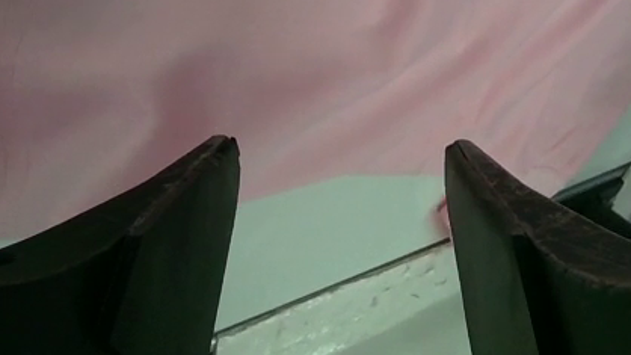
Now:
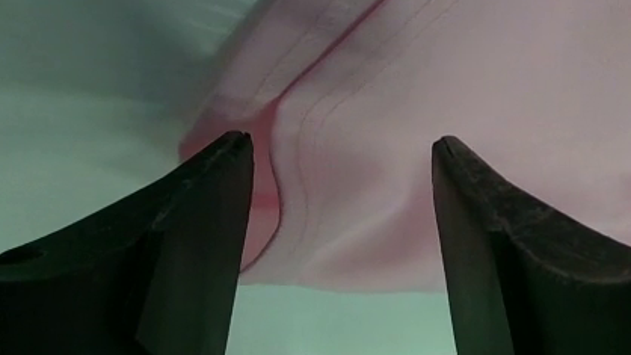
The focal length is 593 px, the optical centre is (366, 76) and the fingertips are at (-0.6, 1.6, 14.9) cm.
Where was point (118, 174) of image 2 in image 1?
out of view
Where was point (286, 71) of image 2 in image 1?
out of view
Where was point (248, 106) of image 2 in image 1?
out of view
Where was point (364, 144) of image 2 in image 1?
[74, 78]
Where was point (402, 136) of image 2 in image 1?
[118, 61]
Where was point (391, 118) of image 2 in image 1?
[94, 50]
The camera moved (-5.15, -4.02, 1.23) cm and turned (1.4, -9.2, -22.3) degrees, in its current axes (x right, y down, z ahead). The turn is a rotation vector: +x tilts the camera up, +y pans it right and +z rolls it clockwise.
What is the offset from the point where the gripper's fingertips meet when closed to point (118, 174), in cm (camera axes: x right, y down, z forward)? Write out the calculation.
Match in image 1: out of view, so can't triangulate
Estimated depth ~ 16.1 cm
Right of the camera = (x - centre x) * depth / focal length = (118 - 366) * 16.1 / 593 = -6.7 cm
Down from the camera = (y - centre y) * depth / focal length = (174 - 76) * 16.1 / 593 = 2.7 cm
From the fingertips = (right, down, depth) - fingertips = (-6.7, 2.7, 16.1) - (-0.6, 1.6, 14.9) = (-6.1, 1.1, 1.2) cm
Between the fingers? no
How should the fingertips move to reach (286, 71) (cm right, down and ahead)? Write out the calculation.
Match in image 1: out of view, so can't triangulate
Estimated depth ~ 14.9 cm
Right of the camera = (x - centre x) * depth / focal length = (286 - 366) * 14.9 / 593 = -2.0 cm
Down from the camera = (y - centre y) * depth / focal length = (71 - 76) * 14.9 / 593 = -0.1 cm
From the fingertips = (right, down, depth) - fingertips = (-2.0, -0.1, 14.9) - (-0.6, 1.6, 14.9) = (-1.4, -1.7, 0.0) cm
Between the fingers? maybe
